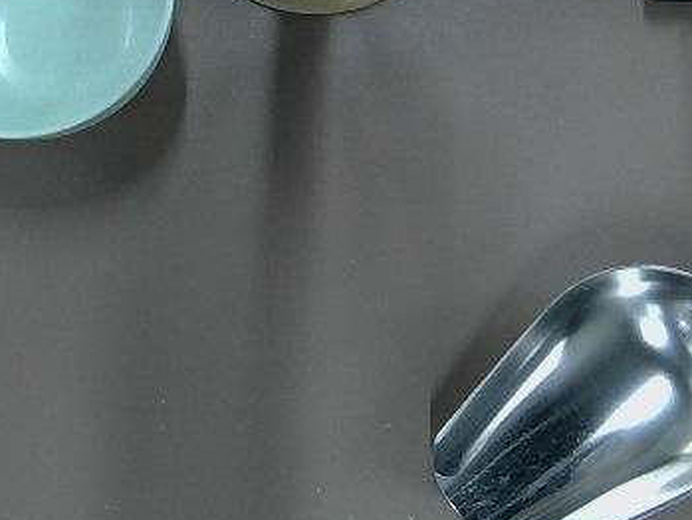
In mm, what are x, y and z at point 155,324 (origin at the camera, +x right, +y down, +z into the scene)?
(-91, 31, 434)

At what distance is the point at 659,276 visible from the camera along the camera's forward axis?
39.3cm

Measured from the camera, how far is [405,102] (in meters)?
0.442

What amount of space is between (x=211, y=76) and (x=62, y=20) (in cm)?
7.8

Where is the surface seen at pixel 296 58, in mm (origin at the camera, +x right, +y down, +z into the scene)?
(-24, -99, 445)

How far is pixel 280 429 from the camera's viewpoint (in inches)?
16.90

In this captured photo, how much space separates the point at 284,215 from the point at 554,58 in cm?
15.0

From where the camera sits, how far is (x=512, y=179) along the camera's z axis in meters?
0.438

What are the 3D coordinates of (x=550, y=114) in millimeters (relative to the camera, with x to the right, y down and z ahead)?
(97, -70, 441)

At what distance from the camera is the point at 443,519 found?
0.425m

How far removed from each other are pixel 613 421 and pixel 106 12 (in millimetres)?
303

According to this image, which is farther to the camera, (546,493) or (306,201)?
(306,201)

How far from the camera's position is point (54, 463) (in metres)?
0.429

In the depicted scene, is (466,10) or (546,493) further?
(466,10)

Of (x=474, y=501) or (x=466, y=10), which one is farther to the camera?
(x=466, y=10)

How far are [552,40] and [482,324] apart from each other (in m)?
0.141

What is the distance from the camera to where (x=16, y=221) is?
0.439m

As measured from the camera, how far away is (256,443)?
16.89 inches

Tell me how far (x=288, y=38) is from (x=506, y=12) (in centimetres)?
10.7

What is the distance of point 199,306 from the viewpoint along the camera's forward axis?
1.426 feet

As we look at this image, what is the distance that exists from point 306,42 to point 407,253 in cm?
11.4
